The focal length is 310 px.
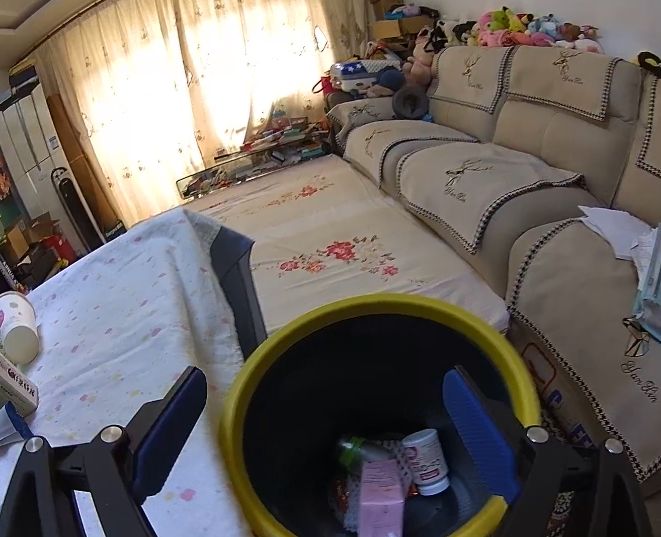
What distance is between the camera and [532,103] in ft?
3.283

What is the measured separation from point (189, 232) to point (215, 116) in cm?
242.6

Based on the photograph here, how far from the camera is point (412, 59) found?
1.815m

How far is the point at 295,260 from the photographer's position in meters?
1.218

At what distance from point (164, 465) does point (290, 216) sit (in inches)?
60.13

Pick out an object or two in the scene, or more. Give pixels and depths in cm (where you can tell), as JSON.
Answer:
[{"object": "green-capped bottle", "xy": [360, 451]}, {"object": "pink box", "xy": [380, 504], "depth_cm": 19.9}, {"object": "small white jar", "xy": [428, 463]}]

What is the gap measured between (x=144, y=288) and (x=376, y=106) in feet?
6.227

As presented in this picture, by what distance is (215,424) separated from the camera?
19.2 cm

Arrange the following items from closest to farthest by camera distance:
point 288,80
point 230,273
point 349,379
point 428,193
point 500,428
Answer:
point 500,428 → point 349,379 → point 230,273 → point 428,193 → point 288,80

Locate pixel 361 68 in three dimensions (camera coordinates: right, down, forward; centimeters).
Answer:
(21.7, -137.7, 180.6)

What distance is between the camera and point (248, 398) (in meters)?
0.224

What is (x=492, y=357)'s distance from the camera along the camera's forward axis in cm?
21.1

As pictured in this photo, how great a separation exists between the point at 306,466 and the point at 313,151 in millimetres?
2295

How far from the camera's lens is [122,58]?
1685 mm

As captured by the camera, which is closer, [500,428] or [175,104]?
[500,428]

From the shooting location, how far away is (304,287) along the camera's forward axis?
106.7cm

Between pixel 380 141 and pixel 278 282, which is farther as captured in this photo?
pixel 380 141

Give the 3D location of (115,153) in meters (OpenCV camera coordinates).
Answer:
(-1.863, -1.045, 2.102)
